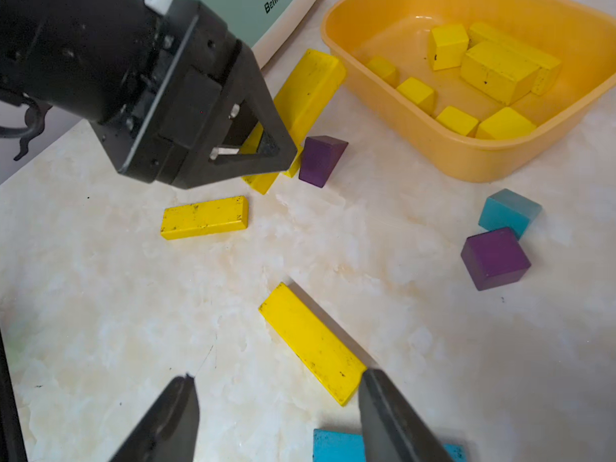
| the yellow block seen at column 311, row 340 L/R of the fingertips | right |
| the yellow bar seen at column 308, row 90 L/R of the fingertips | right |
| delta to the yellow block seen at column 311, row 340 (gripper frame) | 0.02 m to the right; 0.11 m down; 0.12 m forward |
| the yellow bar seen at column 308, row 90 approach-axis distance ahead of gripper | 0.15 m |
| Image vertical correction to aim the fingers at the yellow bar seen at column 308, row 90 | up |
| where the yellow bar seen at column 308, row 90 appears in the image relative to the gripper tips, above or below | above |
